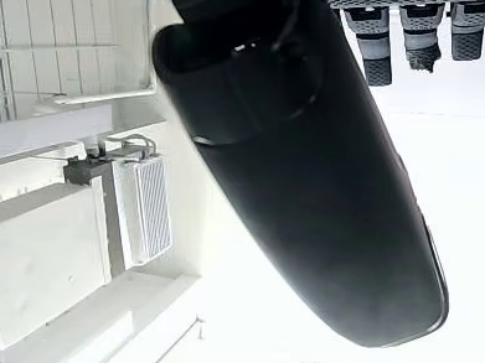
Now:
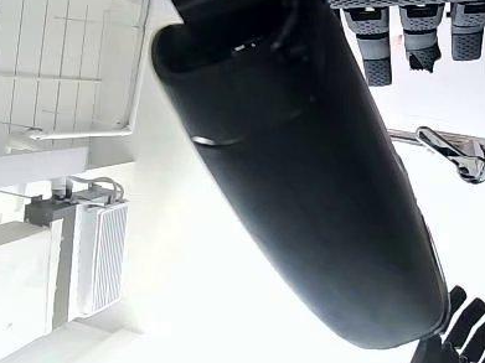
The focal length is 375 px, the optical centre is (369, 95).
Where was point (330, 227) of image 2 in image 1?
on the gripper
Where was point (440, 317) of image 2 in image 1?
on the gripper
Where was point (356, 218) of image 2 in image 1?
on the gripper
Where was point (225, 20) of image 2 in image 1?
on the gripper
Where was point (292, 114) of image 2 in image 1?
on the gripper
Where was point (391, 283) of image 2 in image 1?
on the gripper
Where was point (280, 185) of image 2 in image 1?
on the gripper
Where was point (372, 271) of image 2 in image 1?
on the gripper
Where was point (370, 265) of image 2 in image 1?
on the gripper
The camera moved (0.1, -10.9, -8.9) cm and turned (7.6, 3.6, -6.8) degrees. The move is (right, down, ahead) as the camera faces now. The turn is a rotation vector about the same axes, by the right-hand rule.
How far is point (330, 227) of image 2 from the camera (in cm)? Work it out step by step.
Same point in image 1: it moves with the camera, so can't triangulate
Estimated depth ≈ 7.1 cm
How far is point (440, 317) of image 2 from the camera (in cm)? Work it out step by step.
Same point in image 1: it moves with the camera, so can't triangulate
Estimated depth ≈ 9.6 cm
